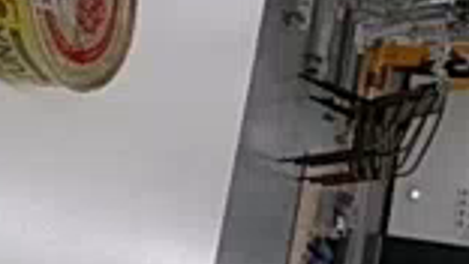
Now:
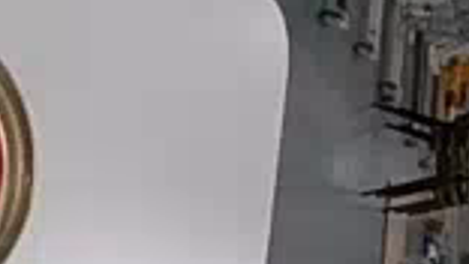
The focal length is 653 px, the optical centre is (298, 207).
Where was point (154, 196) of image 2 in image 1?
[167, 78]
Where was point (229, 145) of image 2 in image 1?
[218, 53]
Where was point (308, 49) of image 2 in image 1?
hidden
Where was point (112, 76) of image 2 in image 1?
out of view
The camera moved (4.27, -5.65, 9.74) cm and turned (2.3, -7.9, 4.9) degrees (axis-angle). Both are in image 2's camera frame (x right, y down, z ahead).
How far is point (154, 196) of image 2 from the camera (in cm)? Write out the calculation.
Same point in image 1: (167, 78)
Lens distortion: small
Corrected for the turn = (167, 78) rotated by (-2.3, 7.9, -4.9) degrees = (250, 115)
Disparity in x = 250 − 154 = 96 px
Pixels from centre = 250 − 298 = -48 px
Depth = (focal length × move right − pixels from centre × move ahead) ÷ disparity = (653 × 4.27 − (-48) × 9.74) ÷ 96 = (2788.31 − (-467.52)) ÷ 96 = 3255.83 ÷ 96 = 33.9 cm
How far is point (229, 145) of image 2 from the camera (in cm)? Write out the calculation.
Same point in image 1: (218, 53)
Lens distortion: small
Corrected for the turn = (218, 53) rotated by (-2.3, 7.9, -4.9) degrees = (297, 85)
Disparity in x = 297 − 229 = 68 px
Pixels from centre = 297 − 298 = -1 px
Depth = (focal length × move right − pixels from centre × move ahead) ÷ disparity = (653 × 4.27 − (-1) × 9.74) ÷ 68 = (2788.31 − (-9.74)) ÷ 68 = 2798.05 ÷ 68 = 41.1 cm
